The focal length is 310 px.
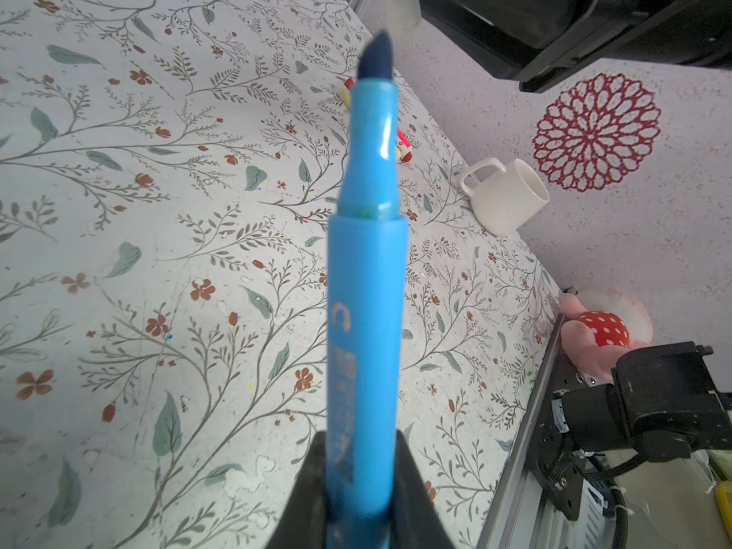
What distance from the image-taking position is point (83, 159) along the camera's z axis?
21.4 centimetres

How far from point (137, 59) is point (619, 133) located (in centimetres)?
65.9

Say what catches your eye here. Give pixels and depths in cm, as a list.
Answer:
- blue pen (365, 285): 5.5 cm

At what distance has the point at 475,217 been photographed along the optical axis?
1.688 ft

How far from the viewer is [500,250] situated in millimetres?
513

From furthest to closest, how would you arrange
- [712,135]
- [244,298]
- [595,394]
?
[712,135] → [595,394] → [244,298]

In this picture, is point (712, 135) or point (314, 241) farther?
point (712, 135)

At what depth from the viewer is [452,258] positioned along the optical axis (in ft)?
1.387

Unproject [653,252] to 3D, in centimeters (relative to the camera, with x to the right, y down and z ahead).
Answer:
(48.3, -3.5, 52.3)

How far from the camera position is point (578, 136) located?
21.01 inches

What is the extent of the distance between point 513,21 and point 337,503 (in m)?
0.163

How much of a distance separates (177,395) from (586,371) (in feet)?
1.669

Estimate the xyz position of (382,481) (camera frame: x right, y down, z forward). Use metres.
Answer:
(0.003, 0.041, 0.065)

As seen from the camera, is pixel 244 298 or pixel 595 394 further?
pixel 595 394

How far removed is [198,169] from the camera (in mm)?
263

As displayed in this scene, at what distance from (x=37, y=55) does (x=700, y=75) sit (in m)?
0.750

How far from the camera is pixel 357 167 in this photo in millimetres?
53

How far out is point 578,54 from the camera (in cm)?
13.1
